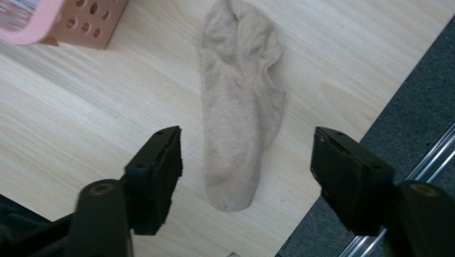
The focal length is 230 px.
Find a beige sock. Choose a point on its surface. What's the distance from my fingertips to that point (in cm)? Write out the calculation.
Where the fingertips would meet: pixel (245, 141), depth ≈ 11.2 cm
Beige sock: pixel (240, 48), depth ≈ 18.8 cm
Ahead = object depth − fingertip depth = 18.8 − 11.2 = 7.6 cm
Right of the fingertips ≈ 0.2 cm
Down from the fingertips ≈ -7.1 cm
Distance = √(ahead² + right² + down²) = √(7.6² + 0.2² + (-7.1)²) = 10.4 cm
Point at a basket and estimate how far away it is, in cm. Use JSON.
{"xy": [76, 23], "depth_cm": 15.3}
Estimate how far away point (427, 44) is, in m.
0.20
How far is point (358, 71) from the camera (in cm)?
20.0
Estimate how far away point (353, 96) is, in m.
0.20
